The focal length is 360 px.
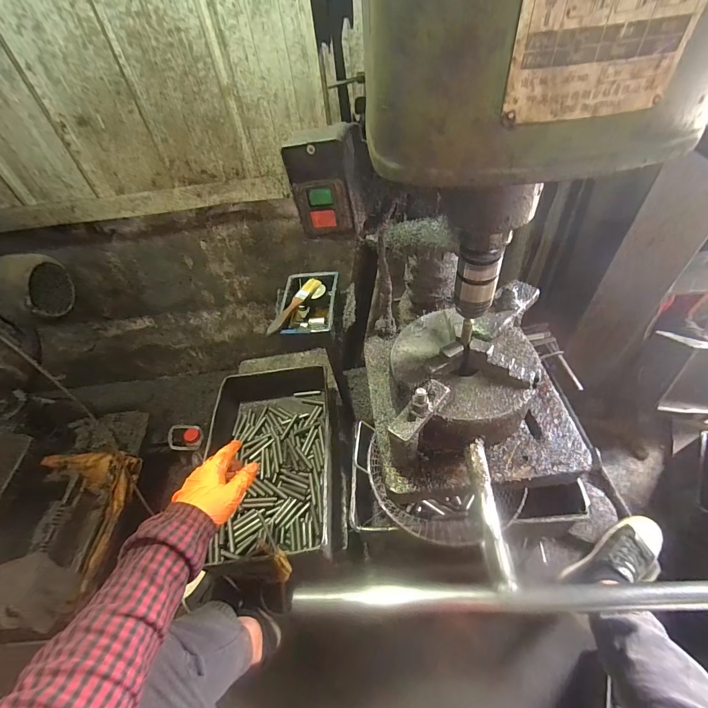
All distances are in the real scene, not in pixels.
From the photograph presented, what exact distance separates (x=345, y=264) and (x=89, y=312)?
1181 millimetres

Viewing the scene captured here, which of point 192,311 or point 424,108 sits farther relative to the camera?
point 192,311

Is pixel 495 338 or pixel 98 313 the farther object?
pixel 98 313

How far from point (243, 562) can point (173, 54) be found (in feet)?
3.903

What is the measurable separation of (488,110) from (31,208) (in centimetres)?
161.9

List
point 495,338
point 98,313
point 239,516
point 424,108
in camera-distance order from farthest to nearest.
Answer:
point 98,313 > point 239,516 > point 495,338 > point 424,108

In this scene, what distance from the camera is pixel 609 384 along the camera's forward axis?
1.430m

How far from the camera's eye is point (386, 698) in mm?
1057

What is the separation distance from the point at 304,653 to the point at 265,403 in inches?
30.89

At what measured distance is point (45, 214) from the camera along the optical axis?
127.6cm

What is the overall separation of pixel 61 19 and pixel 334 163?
1060mm

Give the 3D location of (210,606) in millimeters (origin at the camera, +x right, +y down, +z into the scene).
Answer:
(-270, 476, 687)

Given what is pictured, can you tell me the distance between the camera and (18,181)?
116.5 cm

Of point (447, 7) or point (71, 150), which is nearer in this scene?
point (447, 7)

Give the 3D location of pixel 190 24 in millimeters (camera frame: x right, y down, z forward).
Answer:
(-394, -794, 879)

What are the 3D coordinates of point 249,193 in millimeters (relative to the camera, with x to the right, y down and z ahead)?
(-341, -525, 1190)

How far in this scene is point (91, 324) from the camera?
167.7 cm

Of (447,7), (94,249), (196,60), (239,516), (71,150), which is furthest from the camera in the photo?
(94,249)

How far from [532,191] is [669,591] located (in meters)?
0.371

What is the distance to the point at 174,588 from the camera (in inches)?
16.81

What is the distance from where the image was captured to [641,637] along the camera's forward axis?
0.588 m

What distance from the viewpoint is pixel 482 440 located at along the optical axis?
0.462 m

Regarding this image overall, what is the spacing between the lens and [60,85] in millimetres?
948
